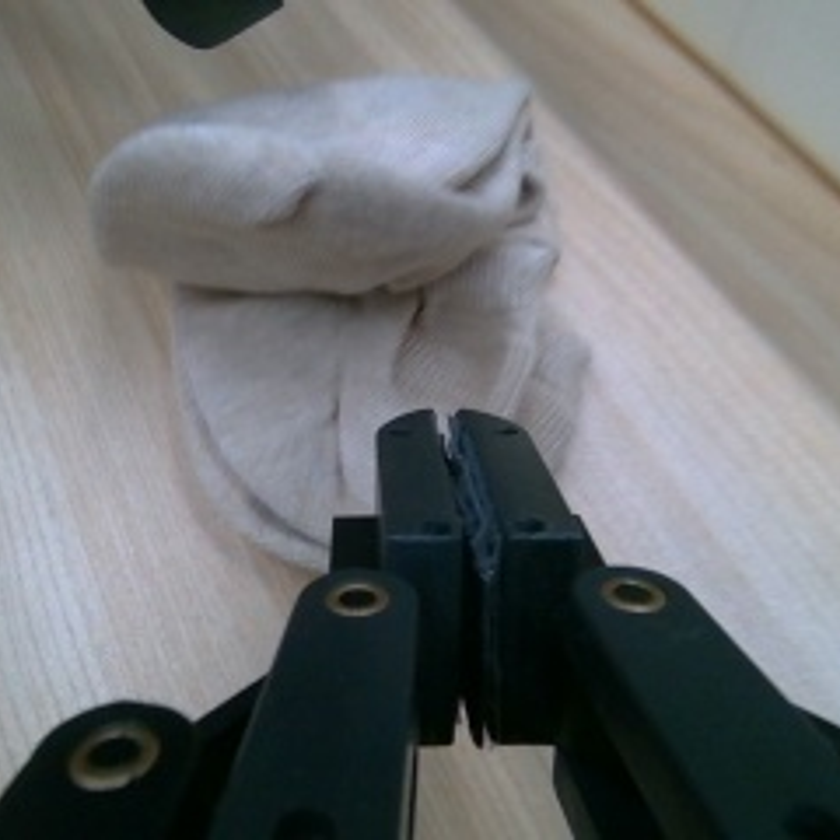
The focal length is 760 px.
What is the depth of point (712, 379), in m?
0.154
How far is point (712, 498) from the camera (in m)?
0.142
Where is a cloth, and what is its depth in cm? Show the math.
Position in the image: (379, 334)
Edge pixels: (177, 356), (552, 269)
Size in the image = sqrt((552 - 177)^2 + (356 - 269)^2) = 385 px
Actual size: about 7.6 cm
Distance = focal length * actual size / size in the image = 760 * 7.6 / 385 = 15.0 cm
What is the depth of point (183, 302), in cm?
15.4
